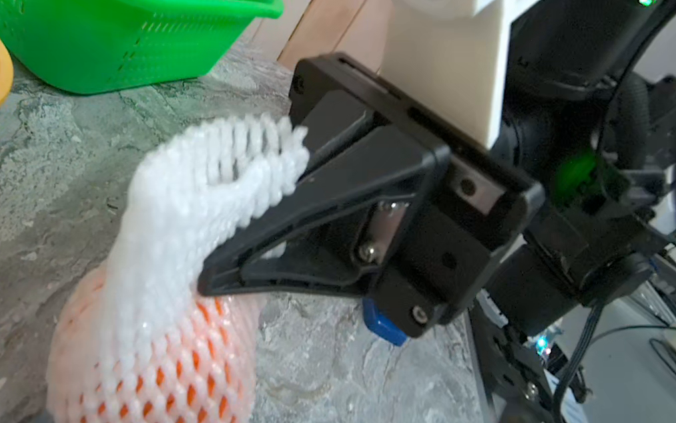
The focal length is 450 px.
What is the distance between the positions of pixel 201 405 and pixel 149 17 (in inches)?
8.49

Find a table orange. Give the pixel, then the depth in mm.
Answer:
(155,387), 123 mm

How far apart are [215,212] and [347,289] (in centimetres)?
8.2

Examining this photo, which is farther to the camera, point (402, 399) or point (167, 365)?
point (402, 399)

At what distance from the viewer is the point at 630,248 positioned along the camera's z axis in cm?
37.0

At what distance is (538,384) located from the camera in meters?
0.390

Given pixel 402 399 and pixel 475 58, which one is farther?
pixel 402 399

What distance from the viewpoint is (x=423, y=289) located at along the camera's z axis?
0.579ft

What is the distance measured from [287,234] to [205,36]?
0.261 metres

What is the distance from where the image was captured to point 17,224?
198 millimetres

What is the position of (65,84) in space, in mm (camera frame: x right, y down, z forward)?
(-181, -79, 269)

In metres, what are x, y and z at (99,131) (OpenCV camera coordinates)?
(-0.161, -0.050, 0.278)

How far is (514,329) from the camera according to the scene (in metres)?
0.428

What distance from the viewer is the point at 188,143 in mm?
101

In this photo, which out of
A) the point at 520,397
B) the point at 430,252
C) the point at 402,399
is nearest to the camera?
the point at 430,252

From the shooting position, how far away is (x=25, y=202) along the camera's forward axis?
0.209 m

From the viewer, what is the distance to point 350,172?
142 millimetres

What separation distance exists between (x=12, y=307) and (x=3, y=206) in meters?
0.055
